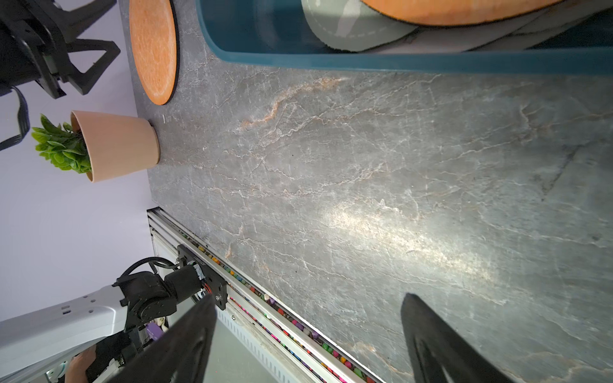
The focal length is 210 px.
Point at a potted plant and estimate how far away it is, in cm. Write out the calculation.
Position in the image: (116, 146)
Edge pixels: (93, 181), (98, 112)
Size in the image = sqrt((98 - 93)**2 + (181 - 112)**2) = 69 px
True size ~ 12.7 cm
Depth = focal length * true size / size in the image = 210 * 12.7 / 69 = 38.7 cm
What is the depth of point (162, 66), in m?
0.381
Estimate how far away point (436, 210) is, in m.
0.175
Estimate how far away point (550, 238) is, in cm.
13.9
